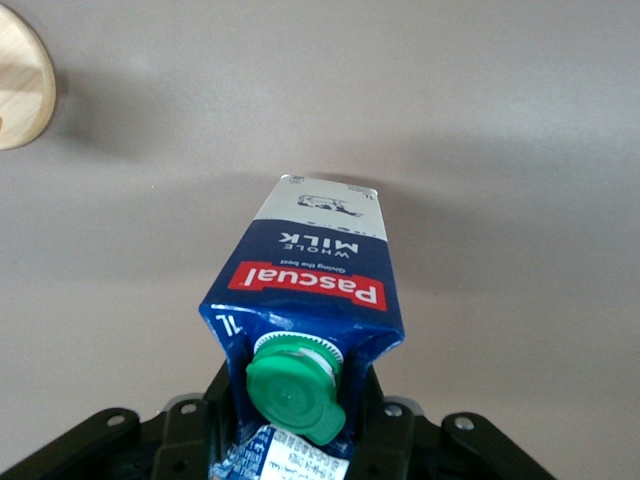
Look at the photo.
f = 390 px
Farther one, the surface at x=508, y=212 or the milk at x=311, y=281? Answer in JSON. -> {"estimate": "surface at x=508, y=212"}
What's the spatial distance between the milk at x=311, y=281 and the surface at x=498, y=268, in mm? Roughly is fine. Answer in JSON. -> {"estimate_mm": 318}
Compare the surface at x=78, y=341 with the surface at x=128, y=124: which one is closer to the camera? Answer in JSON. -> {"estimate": "surface at x=128, y=124"}
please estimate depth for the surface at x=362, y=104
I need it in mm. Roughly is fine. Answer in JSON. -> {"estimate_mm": 355}
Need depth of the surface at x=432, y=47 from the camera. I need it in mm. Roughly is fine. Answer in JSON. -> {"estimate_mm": 340}
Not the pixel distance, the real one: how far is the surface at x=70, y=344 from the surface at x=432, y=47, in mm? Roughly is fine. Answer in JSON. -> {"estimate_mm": 485}
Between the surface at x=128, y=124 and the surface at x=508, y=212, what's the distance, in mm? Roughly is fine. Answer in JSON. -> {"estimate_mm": 376}
